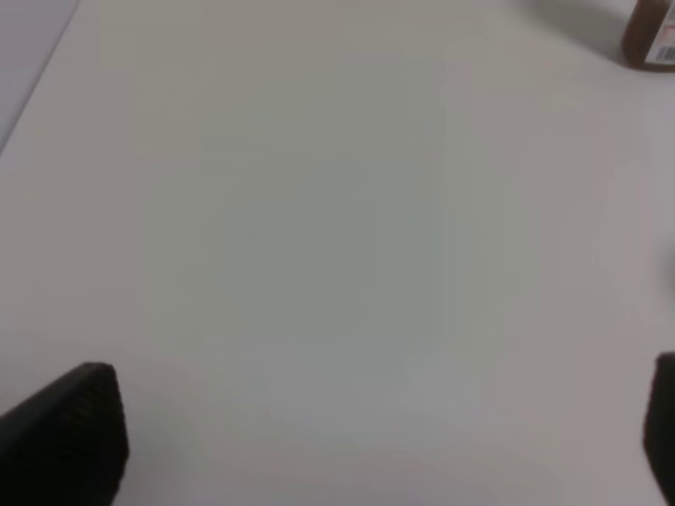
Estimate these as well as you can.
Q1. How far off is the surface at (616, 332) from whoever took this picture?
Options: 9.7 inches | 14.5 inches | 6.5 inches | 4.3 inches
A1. 14.5 inches

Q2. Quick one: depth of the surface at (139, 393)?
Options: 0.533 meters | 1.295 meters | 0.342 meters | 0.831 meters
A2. 0.342 meters

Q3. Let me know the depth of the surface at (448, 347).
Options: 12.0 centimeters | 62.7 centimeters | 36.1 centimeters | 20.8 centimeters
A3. 36.1 centimeters

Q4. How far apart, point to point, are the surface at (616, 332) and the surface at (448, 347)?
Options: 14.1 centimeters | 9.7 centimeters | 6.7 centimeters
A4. 9.7 centimeters

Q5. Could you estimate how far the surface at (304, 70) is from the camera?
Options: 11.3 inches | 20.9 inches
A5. 20.9 inches

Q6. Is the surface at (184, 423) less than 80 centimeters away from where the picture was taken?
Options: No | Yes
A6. Yes

